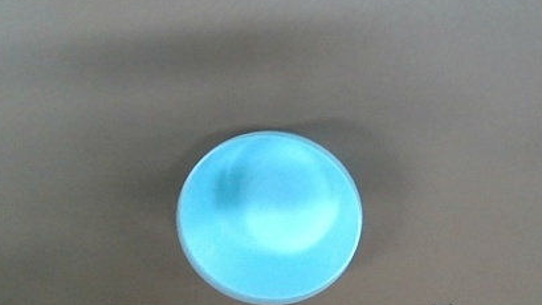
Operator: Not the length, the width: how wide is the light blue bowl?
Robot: Somewhere near 4.8in.
